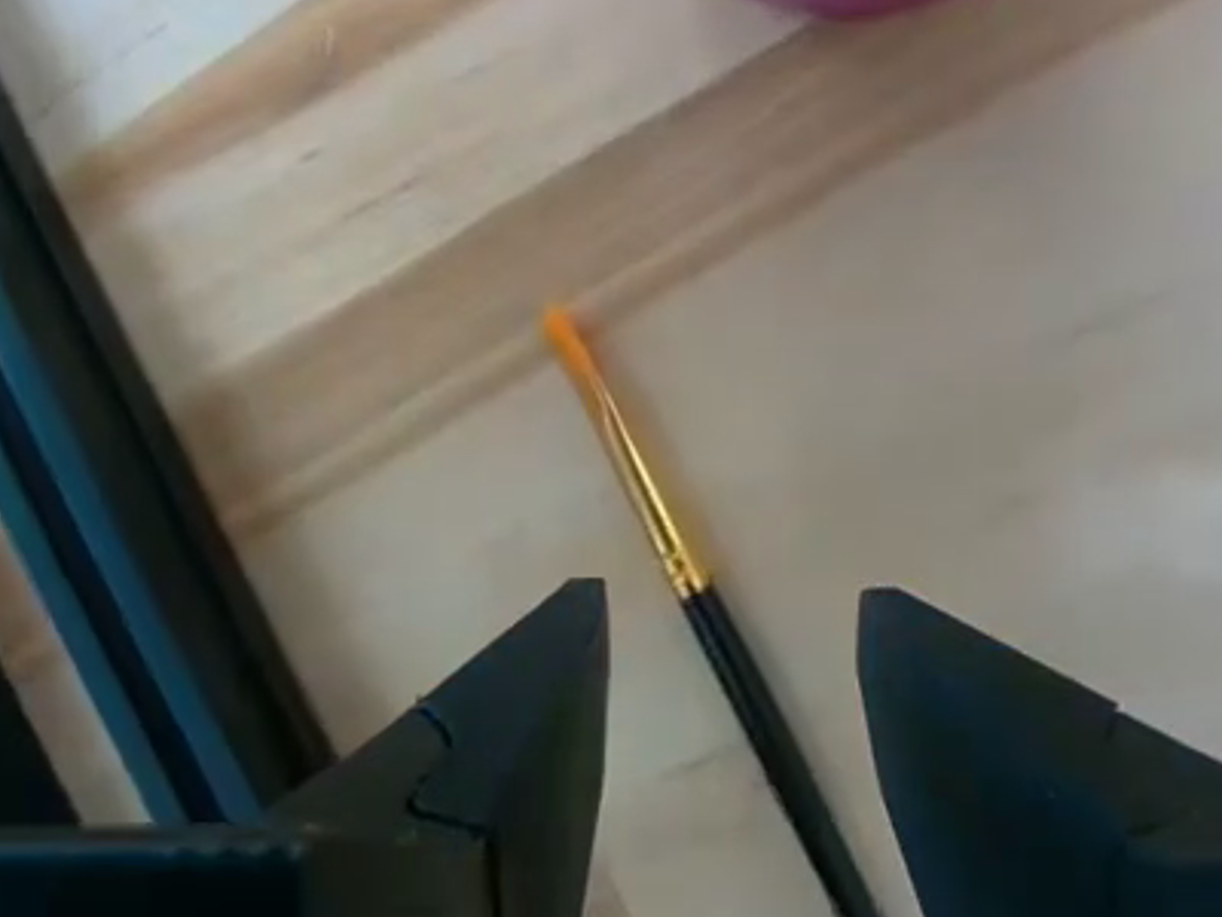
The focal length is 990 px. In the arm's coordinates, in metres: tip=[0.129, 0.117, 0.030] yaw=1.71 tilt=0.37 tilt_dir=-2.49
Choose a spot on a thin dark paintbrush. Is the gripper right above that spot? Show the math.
Thin dark paintbrush: at (768, 732)
Going straight down, the gripper lands at: (758, 577)
Error right in the picture ≈ 0.002 m
Error up in the picture ≈ -0.022 m
Picture right, in the arm's axes = (cos(yaw), sin(yaw)) = (cos(1.71), sin(1.71)) = (-0.139, 0.990)
Picture up, in the arm's axes = (-sin(yaw), cos(yaw)) = (-0.990, -0.139)
Move = error right * picture right + error up * picture up = 0.002 * (-0.139, 0.990) + (-0.022) * (-0.990, -0.139) = (0.022, 0.005) m
Goal = tip + move = (0.129, 0.117) + (0.022, 0.005) = (0.151, 0.122) m
Length of the move = sqrt(0.022^2 + 0.005^2) = 0.023 m
Lined up (within 0.02 m)? 0.023 >= 0.02, so no
